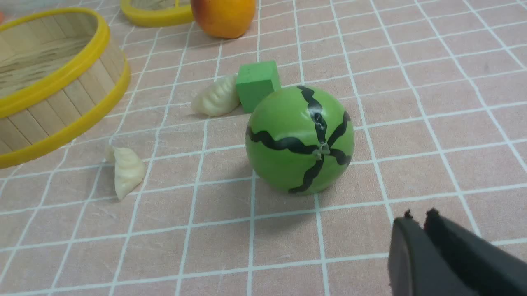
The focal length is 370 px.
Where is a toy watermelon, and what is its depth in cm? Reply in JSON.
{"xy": [299, 140], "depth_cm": 23.3}
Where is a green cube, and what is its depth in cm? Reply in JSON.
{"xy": [257, 89], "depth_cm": 35.5}
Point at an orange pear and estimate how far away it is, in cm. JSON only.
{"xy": [224, 16], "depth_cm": 45.6}
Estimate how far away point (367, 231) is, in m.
0.256
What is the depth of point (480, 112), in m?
0.312
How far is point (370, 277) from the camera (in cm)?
23.3
